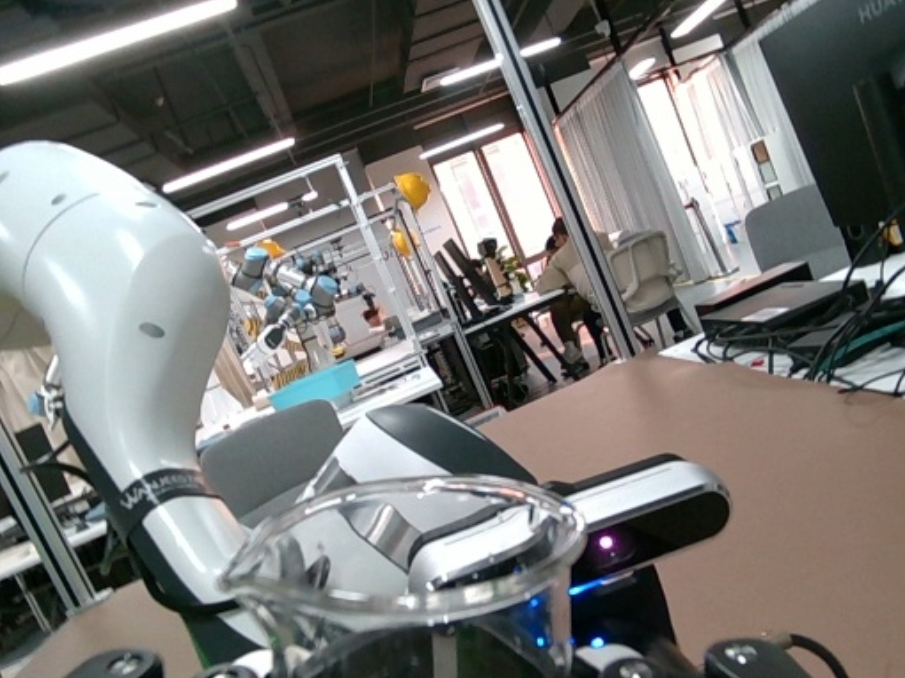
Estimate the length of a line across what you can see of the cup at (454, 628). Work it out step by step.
Physical size ≈ 4.7 cm
Edge pixels: (265, 628), (570, 628)
Size in the image = 570 - 265 = 305 px
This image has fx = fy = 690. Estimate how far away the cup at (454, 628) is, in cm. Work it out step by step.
Distance = focal length · physical size / size in the image = 690 · 4.7 / 305 = 10.6 cm
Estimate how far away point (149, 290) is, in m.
0.412
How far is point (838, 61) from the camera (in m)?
0.904
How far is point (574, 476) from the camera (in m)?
0.875
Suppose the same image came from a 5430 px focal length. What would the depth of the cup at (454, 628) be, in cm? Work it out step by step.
Distance = focal length · physical size / size in the image = 5430 · 4.7 / 305 = 83.7 cm
